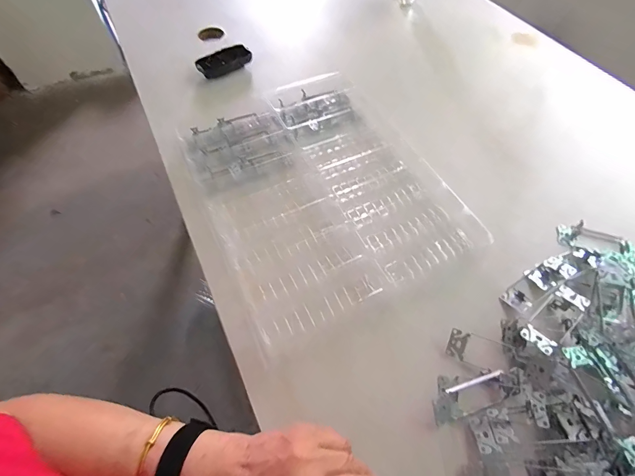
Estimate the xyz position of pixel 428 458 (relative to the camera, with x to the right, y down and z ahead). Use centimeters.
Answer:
(11.6, 23.0, 34.1)

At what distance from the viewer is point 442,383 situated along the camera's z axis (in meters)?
0.370

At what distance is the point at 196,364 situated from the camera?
1091 millimetres

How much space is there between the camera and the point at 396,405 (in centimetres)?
37.3

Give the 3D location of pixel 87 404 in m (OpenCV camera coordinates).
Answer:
(-0.222, 0.160, 0.315)

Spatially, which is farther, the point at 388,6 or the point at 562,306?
the point at 388,6

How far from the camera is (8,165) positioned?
4.714 ft

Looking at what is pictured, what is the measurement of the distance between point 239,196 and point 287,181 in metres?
0.077

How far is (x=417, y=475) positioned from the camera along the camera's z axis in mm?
336

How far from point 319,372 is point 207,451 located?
14.7 cm

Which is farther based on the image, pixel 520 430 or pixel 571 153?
pixel 571 153

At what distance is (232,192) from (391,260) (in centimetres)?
25.9

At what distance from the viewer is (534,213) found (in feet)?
1.768

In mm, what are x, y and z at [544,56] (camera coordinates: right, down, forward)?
(500, -402, 720)

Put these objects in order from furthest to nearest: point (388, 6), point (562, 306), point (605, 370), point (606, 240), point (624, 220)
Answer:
point (388, 6), point (624, 220), point (606, 240), point (562, 306), point (605, 370)

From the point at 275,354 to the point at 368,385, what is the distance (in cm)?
11.6

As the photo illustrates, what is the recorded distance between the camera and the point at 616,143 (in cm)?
62.2

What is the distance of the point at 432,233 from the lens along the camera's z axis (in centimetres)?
46.5

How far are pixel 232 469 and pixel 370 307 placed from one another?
227 mm

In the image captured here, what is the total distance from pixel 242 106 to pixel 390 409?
573 millimetres

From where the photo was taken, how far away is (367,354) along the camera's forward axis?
40.0 cm

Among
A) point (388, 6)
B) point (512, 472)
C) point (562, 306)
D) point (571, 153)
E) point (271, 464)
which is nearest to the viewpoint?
point (271, 464)

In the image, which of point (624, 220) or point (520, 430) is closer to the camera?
point (520, 430)
